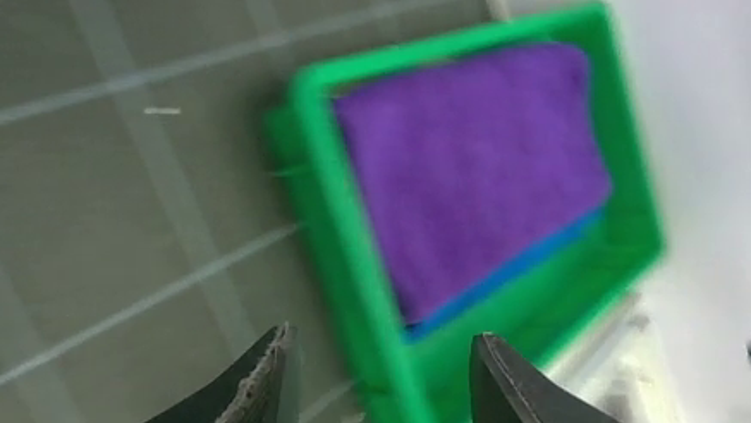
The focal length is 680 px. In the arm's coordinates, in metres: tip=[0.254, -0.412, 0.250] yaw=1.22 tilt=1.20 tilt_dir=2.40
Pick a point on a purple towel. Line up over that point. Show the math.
Purple towel: at (473, 150)
Where the gripper would land: (38, 361)
Offset right in the image ≈ 0.247 m
Offset up in the image ≈ 0.145 m
Image right, in the arm's axes = (cos(yaw), sin(yaw)) = (cos(1.22), sin(1.22)) = (0.344, 0.939)
Image up, in the arm's axes = (-sin(yaw), cos(yaw)) = (-0.939, 0.344)
Move = offset right × image right + offset up × image up = 0.247 × (0.344, 0.939) + 0.145 × (-0.939, 0.344) = (-0.051, 0.282) m
Target = tip + move = (0.254, -0.412) + (-0.051, 0.282) = (0.203, -0.130) m
Length of the move = √((-0.051)² + 0.282²) = 0.287 m
Lined up to begin with (within 0.02 m)? 0.287 ≥ 0.02, so no
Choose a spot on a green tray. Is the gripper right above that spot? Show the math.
Green tray: at (416, 398)
Where the gripper would land: (38, 361)
Offset right in the image ≈ 0.189 m
Offset up in the image ≈ -0.020 m
Image right, in the arm's axes = (cos(yaw), sin(yaw)) = (cos(1.22), sin(1.22)) = (0.344, 0.939)
Image up, in the arm's axes = (-sin(yaw), cos(yaw)) = (-0.939, 0.344)
Move = offset right × image right + offset up × image up = 0.189 × (0.344, 0.939) + (-0.020) × (-0.939, 0.344) = (0.084, 0.171) m
Target = tip + move = (0.254, -0.412) + (0.084, 0.171) = (0.338, -0.241) m
Length of the move = √(0.084² + 0.171²) = 0.191 m
Lined up (within 0.02 m)? 0.191 ≥ 0.02, so no
